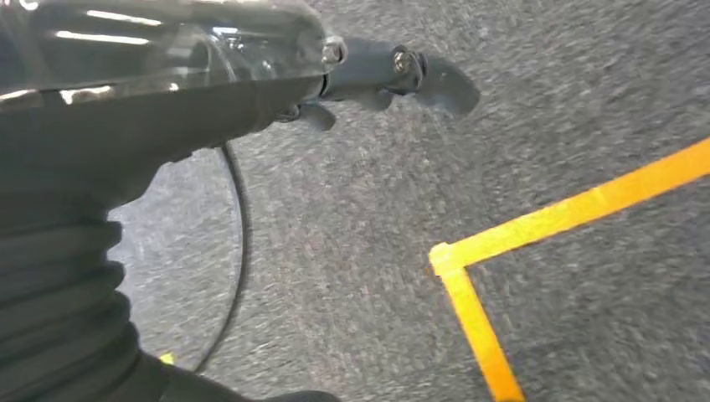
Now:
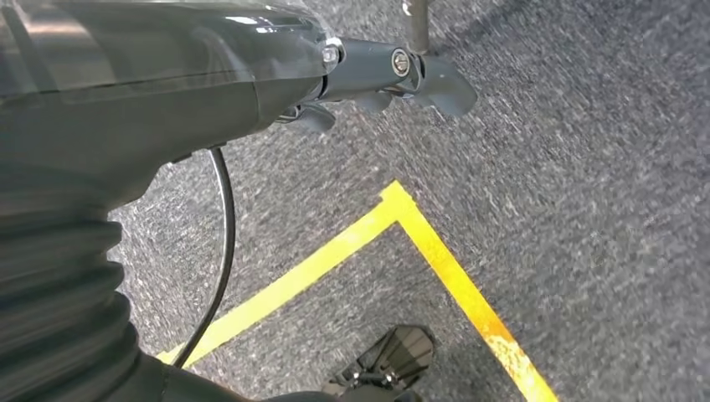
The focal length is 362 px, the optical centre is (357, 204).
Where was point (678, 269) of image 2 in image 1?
out of view
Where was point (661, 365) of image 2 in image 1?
out of view
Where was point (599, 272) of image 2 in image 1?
out of view
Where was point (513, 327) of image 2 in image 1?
out of view
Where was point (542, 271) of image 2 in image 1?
out of view
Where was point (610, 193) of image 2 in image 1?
out of view
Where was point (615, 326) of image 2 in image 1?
out of view
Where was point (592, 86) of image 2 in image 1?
out of view
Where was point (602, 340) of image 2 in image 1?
out of view
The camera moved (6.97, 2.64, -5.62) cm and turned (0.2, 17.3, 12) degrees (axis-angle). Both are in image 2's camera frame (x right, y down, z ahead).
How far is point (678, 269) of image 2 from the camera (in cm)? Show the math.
Match in image 1: out of view, so can't triangulate
Depth by eye ≈ 67.3 cm
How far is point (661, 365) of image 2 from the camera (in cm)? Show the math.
Match in image 1: out of view, so can't triangulate
Depth by eye ≈ 66.6 cm
